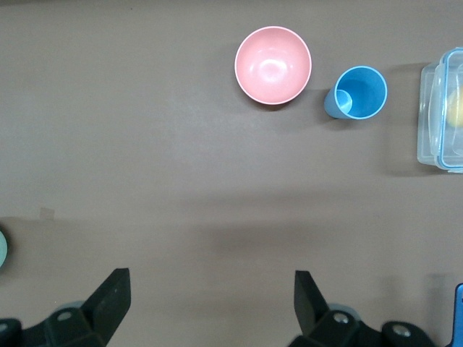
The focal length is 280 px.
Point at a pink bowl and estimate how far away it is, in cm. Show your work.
Position in the image: (272, 61)
Opposite edges: (245, 92), (300, 37)
Apparent size = sqrt((300 - 245)**2 + (92 - 37)**2) = 78 px
Actual size ~ 13.4 cm
Distance = focal length * actual size / apparent size = 280 * 13.4 / 78 = 48.1 cm
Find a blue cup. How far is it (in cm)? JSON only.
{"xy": [357, 97], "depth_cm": 52.1}
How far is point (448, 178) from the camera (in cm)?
55.4
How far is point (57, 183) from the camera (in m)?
0.578
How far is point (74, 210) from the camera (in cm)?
58.1
